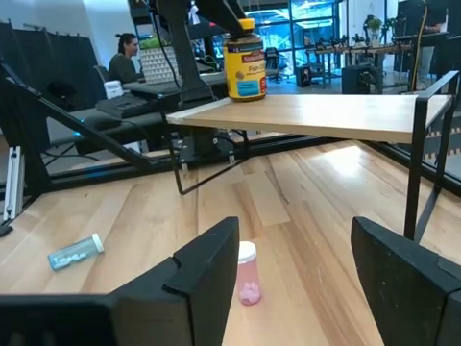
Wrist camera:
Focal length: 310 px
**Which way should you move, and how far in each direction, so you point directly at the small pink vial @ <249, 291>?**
Left: 3.1cm, down: 16.2cm.

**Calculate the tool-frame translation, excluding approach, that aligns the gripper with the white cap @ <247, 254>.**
Left: 3.1cm, down: 11.7cm.

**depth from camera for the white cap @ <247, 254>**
29.1cm.

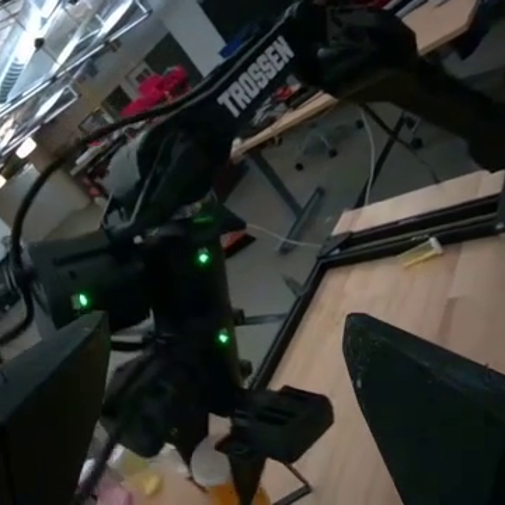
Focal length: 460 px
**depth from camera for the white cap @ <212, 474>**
31.9cm.

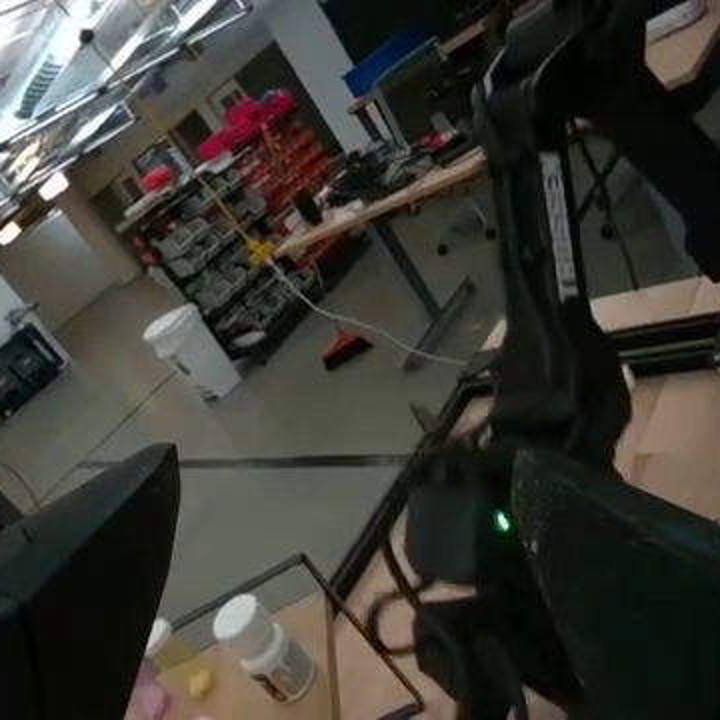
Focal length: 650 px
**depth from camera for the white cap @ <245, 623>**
38.7cm.

